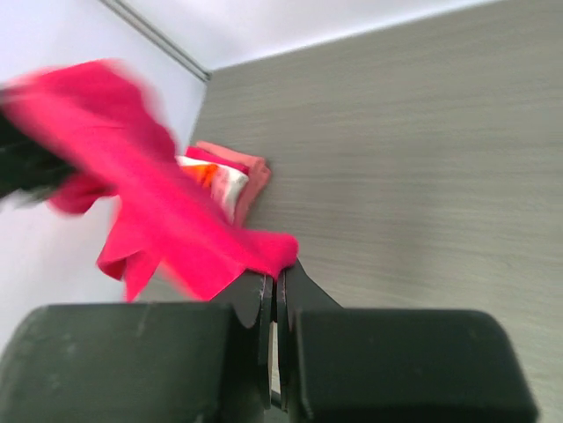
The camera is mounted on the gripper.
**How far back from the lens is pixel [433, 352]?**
3.2 cm

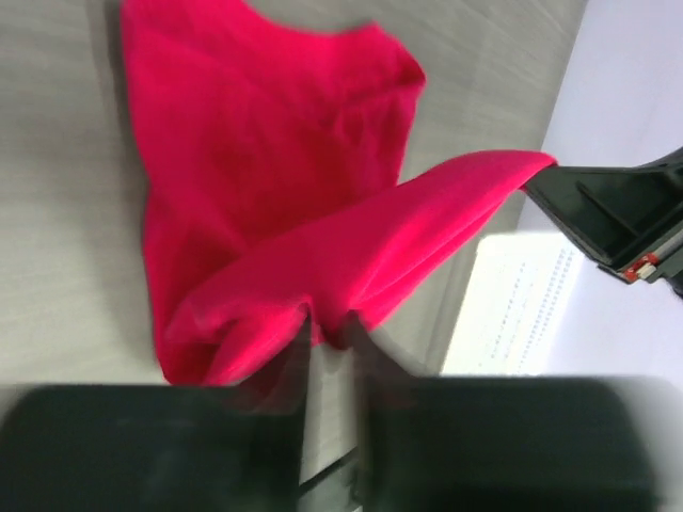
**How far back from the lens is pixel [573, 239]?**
29.1 cm

